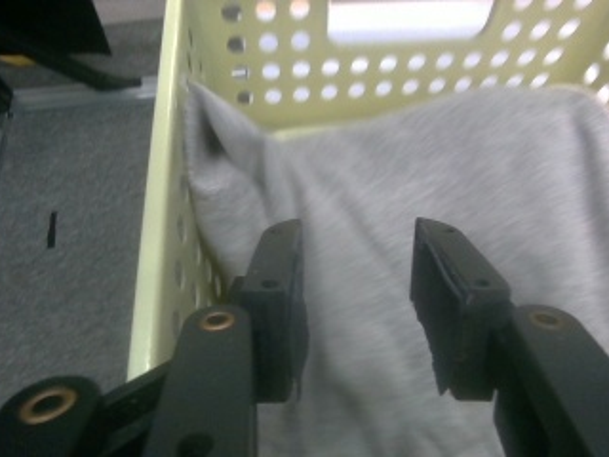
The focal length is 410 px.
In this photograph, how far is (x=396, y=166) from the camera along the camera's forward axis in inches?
7.67

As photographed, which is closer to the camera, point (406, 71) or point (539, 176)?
point (539, 176)

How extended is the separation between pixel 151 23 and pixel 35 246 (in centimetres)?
74.3

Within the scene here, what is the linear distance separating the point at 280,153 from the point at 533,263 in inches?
4.84

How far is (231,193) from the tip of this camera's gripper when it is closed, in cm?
6.1

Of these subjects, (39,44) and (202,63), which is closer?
(202,63)

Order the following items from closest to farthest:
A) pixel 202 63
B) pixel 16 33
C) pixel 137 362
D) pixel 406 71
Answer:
1. pixel 137 362
2. pixel 202 63
3. pixel 406 71
4. pixel 16 33

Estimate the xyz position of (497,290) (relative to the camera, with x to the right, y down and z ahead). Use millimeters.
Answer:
(35, 11, 72)

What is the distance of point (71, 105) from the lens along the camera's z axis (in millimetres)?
1118

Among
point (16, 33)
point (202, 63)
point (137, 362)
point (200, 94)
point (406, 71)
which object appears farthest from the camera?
point (16, 33)

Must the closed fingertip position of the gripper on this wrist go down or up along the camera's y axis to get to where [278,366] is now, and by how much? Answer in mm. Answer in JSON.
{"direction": "down", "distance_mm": 19}

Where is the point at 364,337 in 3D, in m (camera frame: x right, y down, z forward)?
(0.023, 0.042, 0.159)

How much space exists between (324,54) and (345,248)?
96 millimetres

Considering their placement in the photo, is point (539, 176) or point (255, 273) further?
point (539, 176)

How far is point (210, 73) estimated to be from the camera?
7.69 inches

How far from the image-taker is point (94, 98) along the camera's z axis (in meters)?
1.112

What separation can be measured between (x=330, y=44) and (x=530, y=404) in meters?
0.180

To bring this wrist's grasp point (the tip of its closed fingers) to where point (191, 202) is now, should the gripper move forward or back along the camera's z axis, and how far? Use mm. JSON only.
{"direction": "forward", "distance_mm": 29}

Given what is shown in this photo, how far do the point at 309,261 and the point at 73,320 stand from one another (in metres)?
0.838

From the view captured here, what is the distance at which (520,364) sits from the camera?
0.063 meters

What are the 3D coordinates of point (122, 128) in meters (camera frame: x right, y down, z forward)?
(-0.466, -0.256, 1.073)

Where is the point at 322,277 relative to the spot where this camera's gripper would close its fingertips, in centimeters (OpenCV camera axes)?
(-0.6, 1.3, 6.1)

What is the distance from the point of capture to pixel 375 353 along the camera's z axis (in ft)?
0.509

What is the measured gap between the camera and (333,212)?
0.619 ft

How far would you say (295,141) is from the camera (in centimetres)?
21.5

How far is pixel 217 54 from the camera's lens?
0.192 meters

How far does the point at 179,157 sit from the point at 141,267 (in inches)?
1.72
